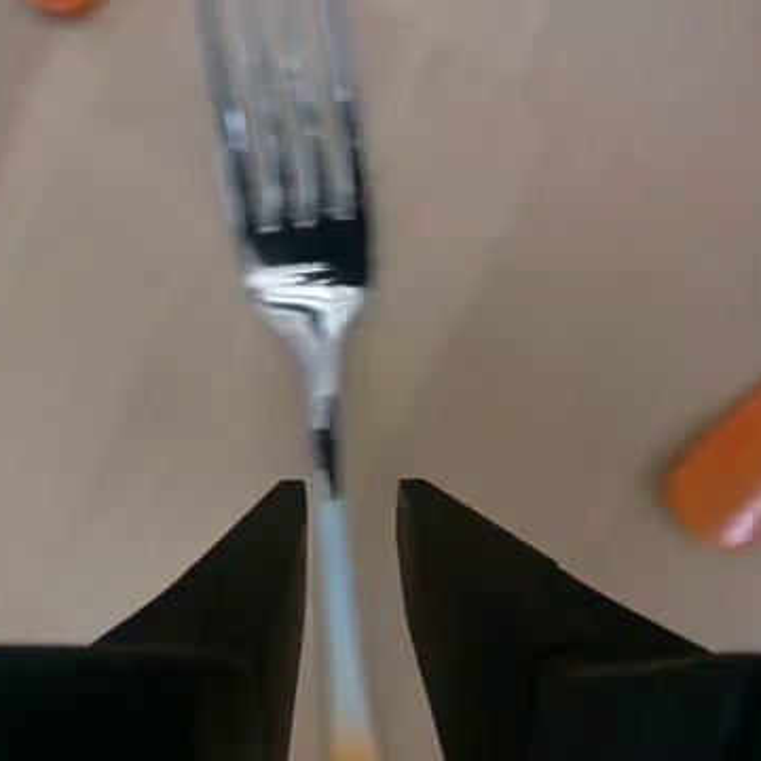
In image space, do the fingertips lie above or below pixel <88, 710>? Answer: Above.
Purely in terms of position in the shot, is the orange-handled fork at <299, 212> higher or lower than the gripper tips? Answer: Higher.
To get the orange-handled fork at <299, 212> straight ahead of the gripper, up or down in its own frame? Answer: Up.
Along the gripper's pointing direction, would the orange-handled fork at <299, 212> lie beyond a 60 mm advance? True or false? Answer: False.
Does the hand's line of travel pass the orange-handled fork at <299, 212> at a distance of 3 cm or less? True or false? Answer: False.
